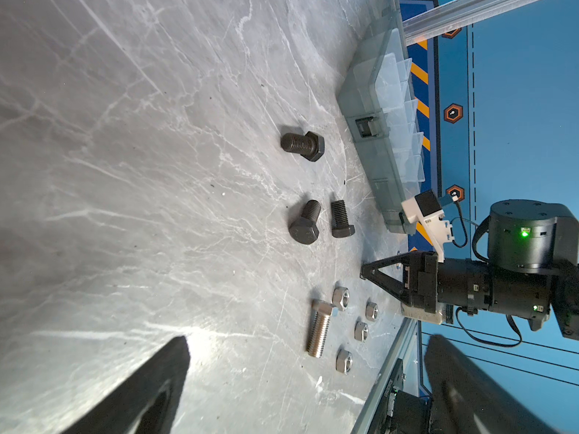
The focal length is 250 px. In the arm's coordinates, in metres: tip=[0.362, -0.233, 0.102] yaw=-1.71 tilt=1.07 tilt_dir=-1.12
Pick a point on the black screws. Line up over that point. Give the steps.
Black screws: at (304, 221)
Where the gripper would land: (176, 308)
Offset right in the image ≈ 0.106 m
Offset up in the image ≈ 0.045 m
Image right, in the arm's axes = (cos(yaw), sin(yaw)) = (cos(-1.71), sin(-1.71)) = (-0.139, -0.990)
Image up, in the arm's axes = (-sin(yaw), cos(yaw)) = (0.990, -0.139)
Move = offset right · image right + offset up · image up = 0.106 · (-0.139, -0.990) + 0.045 · (0.990, -0.139) = (0.030, -0.111) m
Goal = tip + move = (0.362, -0.233) + (0.030, -0.111) = (0.392, -0.344) m
Length of the move = √(0.030² + (-0.111)²) = 0.115 m
Already lined up (within 0.02 m)? 0.115 ≥ 0.02, so no
